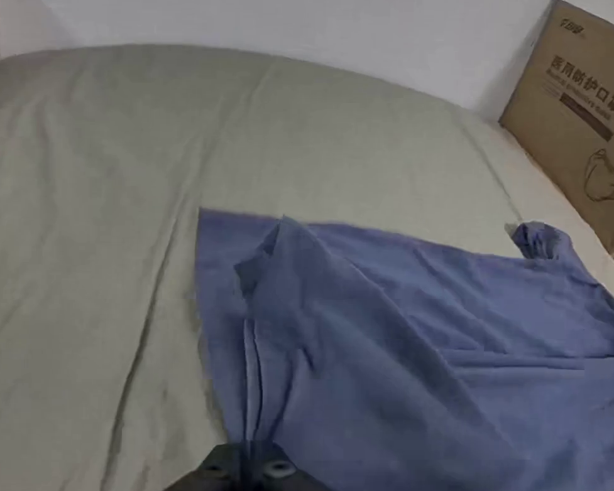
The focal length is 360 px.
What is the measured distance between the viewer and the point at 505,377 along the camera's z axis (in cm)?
27.3

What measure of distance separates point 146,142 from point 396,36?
2.568ft

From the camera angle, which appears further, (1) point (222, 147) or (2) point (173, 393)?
(1) point (222, 147)

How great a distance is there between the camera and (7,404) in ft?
0.53

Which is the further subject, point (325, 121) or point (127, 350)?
point (325, 121)

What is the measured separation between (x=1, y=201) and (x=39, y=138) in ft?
0.47

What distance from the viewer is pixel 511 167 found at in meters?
0.76

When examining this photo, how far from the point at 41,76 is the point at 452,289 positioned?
31.52 inches

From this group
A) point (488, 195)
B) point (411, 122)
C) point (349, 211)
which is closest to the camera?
point (349, 211)

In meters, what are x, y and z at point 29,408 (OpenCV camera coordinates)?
(-0.179, 0.103, 0.166)

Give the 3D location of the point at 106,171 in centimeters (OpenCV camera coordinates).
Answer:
(-21.9, -9.0, 35.4)

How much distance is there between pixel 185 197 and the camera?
35.3 cm

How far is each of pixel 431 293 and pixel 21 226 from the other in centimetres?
39.2

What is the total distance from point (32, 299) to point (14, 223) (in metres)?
0.11

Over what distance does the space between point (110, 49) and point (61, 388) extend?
0.84m

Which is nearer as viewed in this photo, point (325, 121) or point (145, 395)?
point (145, 395)

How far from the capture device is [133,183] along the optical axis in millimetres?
351

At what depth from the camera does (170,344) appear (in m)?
0.23

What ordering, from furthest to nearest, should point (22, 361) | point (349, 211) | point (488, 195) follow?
point (488, 195) → point (349, 211) → point (22, 361)

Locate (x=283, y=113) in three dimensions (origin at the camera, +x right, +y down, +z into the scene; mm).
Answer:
(-32, -219, 570)

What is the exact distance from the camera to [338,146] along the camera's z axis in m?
0.53

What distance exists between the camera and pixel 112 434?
17.6 centimetres

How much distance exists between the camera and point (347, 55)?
0.90 metres
